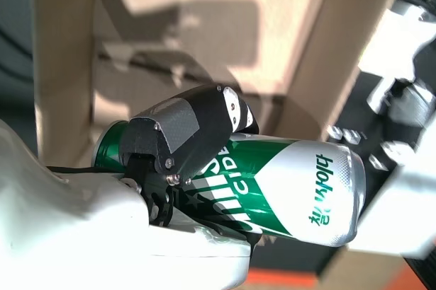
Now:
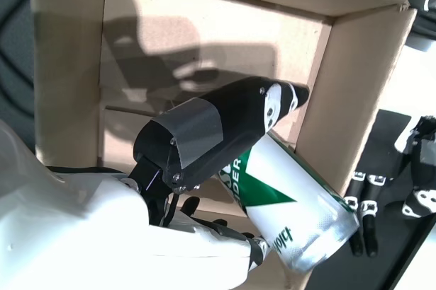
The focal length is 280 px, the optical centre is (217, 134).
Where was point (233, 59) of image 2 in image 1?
[218, 15]
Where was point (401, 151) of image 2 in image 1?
[375, 111]
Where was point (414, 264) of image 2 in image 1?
[377, 213]
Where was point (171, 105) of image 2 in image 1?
[155, 62]
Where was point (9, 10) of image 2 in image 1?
out of view
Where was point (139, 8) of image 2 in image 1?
out of view
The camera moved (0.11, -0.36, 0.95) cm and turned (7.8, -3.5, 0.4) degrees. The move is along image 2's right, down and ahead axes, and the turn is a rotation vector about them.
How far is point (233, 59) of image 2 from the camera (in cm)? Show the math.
In image 1: (218, 15)
Lens distortion: small
Corrected for the turn = (218, 15) rotated by (-7.8, 3.5, -0.4) degrees = (234, 58)
Parallax in x = 234 - 233 = 1 px, too small to triangulate
Depth by eye ≈ 24.4 cm
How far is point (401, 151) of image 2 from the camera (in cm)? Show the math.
In image 1: (375, 111)
Lens distortion: small
Corrected for the turn = (375, 111) rotated by (-7.8, 3.5, -0.4) degrees = (398, 148)
Parallax in x = 398 - 401 = -3 px, too small to triangulate
Depth by eye ≈ 27.8 cm
